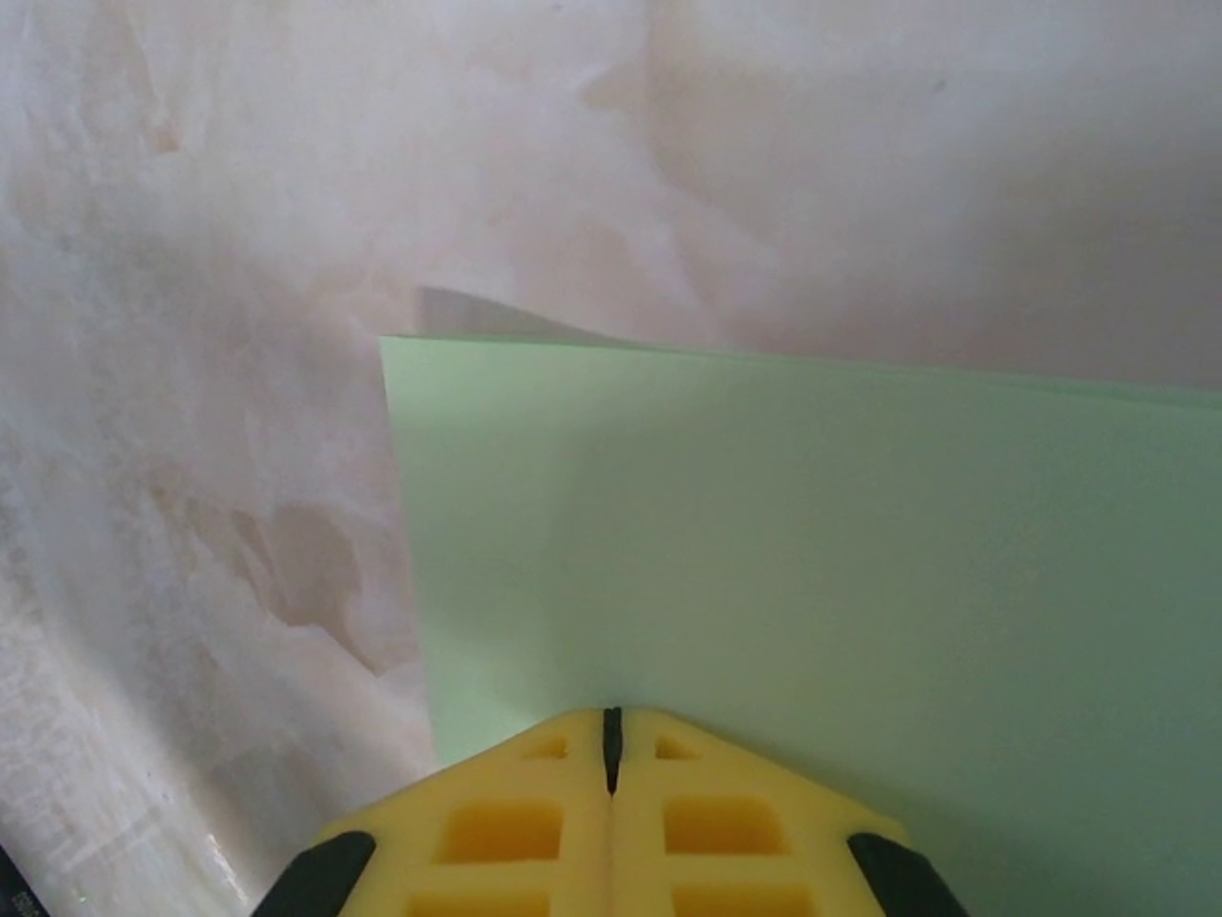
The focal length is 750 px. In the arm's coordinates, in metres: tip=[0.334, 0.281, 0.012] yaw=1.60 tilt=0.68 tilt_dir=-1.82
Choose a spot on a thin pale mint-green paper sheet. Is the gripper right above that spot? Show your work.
Thin pale mint-green paper sheet: pixel (930, 587)
Going straight down, the gripper lands at: (625, 743)
Offset right in the picture: about 0.034 m
Offset up in the picture: about 0.032 m
Picture right, in the arm's axes = (cos(yaw), sin(yaw)) = (cos(1.60), sin(1.60)) = (-0.029, 1.000)
Picture up, in the arm's axes = (-sin(yaw), cos(yaw)) = (-1.000, -0.029)
Move = offset right * picture right + offset up * picture up = 0.034 * (-0.029, 1.000) + 0.032 * (-1.000, -0.029) = (-0.033, 0.033) m
New position = tip + move = (0.334, 0.281) + (-0.033, 0.033) = (0.301, 0.314) m
Distance to move = sqrt((-0.033)^2 + 0.033^2) = 0.047 m
Lined up (within 0.02 m)? 0.047 >= 0.02, so no
